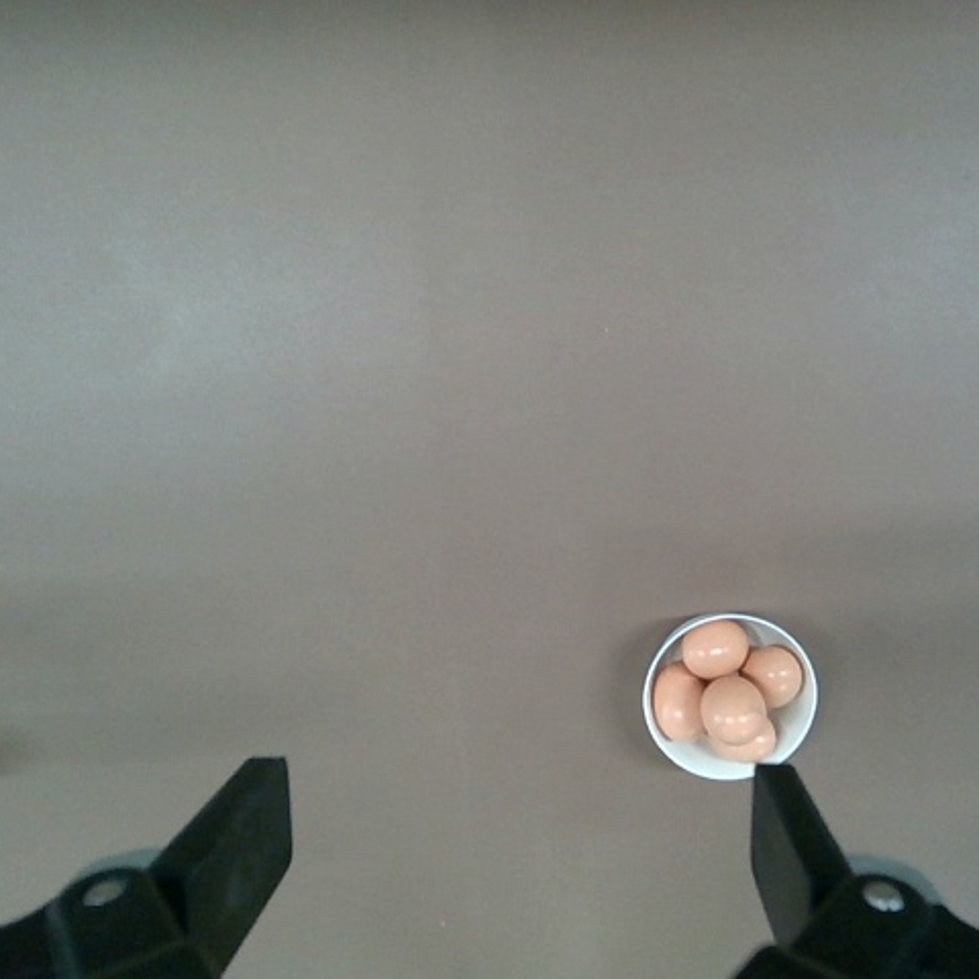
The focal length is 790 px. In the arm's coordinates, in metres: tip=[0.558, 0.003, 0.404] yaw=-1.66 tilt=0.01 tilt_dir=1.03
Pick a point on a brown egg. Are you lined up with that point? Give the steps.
Brown egg: at (771, 667)
Spot straight below the gripper: (565, 514)
Gap right in the picture ≈ 0.137 m
Gap up in the picture ≈ -0.100 m
Picture right, in the arm's axes = (cos(yaw), sin(yaw)) = (cos(-1.66), sin(-1.66)) = (-0.089, -0.996)
Picture up, in the arm's axes = (-sin(yaw), cos(yaw)) = (0.996, -0.089)
Move = gap right × picture right + gap up × picture up = 0.137 × (-0.089, -0.996) + (-0.100) × (0.996, -0.089) = (-0.112, -0.128) m
Target = tip + move = (0.558, 0.003) + (-0.112, -0.128) = (0.446, -0.125) m
Length of the move = √((-0.112)² + (-0.128)²) = 0.170 m
Lined up (within 0.02 m)? 0.170 ≥ 0.02, so no
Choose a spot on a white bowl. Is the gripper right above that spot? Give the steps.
White bowl: at (790, 718)
Spot straight below the gripper: (565, 514)
Gap right in the picture ≈ 0.154 m
Gap up in the picture ≈ -0.141 m
Picture right, in the arm's axes = (cos(yaw), sin(yaw)) = (cos(-1.66), sin(-1.66)) = (-0.089, -0.996)
Picture up, in the arm's axes = (-sin(yaw), cos(yaw)) = (0.996, -0.089)
Move = gap right × picture right + gap up × picture up = 0.154 × (-0.089, -0.996) + (-0.141) × (0.996, -0.089) = (-0.154, -0.141) m
Target = tip + move = (0.558, 0.003) + (-0.154, -0.141) = (0.404, -0.138) m
Length of the move = √((-0.154)² + (-0.141)²) = 0.209 m
Lined up (within 0.02 m)? 0.209 ≥ 0.02, so no
